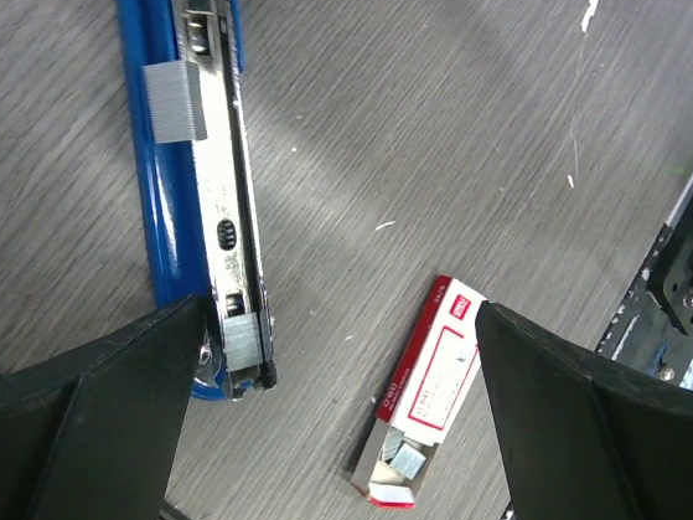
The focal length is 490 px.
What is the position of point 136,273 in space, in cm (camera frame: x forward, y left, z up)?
(15.6, 6.7, -0.4)

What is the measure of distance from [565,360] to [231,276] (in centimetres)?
9.4

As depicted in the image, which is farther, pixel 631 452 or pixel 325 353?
pixel 325 353

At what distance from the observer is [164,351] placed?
0.380 feet

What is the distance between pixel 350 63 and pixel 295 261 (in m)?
0.08

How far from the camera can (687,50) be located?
30.3cm

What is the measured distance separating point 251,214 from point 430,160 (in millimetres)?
95

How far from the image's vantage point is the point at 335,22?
0.584 feet

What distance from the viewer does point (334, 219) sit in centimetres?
19.1

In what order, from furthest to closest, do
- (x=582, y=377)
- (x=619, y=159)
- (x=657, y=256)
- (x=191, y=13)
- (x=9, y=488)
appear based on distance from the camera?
1. (x=657, y=256)
2. (x=619, y=159)
3. (x=191, y=13)
4. (x=582, y=377)
5. (x=9, y=488)

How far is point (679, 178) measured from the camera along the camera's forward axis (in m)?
0.32

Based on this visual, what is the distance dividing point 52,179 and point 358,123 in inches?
4.23

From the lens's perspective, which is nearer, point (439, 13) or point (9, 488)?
point (9, 488)

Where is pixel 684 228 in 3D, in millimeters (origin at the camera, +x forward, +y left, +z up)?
(323, -227, 21)

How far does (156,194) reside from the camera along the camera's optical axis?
0.487 feet

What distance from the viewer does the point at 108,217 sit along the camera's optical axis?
0.15 metres

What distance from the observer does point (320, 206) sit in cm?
18.7

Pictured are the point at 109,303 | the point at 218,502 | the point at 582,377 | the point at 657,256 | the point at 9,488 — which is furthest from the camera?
the point at 657,256

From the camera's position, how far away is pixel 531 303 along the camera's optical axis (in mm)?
260

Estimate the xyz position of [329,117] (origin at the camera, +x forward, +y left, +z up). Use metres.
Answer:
(0.183, 0.007, 0.054)

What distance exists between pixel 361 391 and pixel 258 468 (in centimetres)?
5.2

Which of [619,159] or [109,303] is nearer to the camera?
[109,303]
